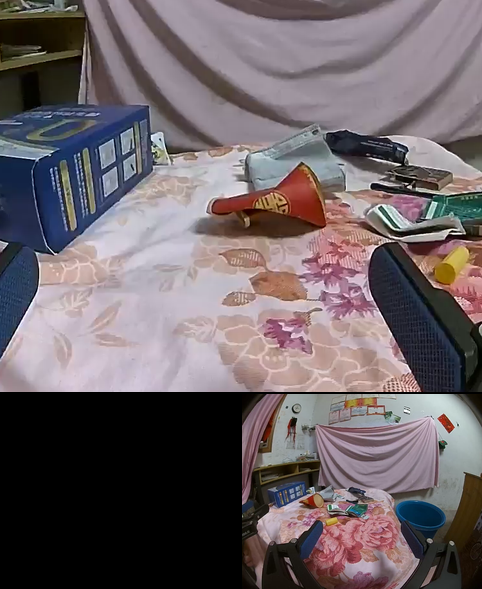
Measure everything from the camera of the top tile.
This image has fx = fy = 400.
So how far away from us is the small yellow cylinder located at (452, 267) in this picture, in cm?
21.8 centimetres
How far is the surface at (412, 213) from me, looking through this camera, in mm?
325 millimetres
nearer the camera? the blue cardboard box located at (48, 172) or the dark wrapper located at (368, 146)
the blue cardboard box
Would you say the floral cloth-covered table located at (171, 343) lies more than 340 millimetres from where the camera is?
no
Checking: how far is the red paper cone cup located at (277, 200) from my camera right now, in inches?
10.7 inches
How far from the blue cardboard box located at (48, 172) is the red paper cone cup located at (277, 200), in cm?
15.6 centimetres
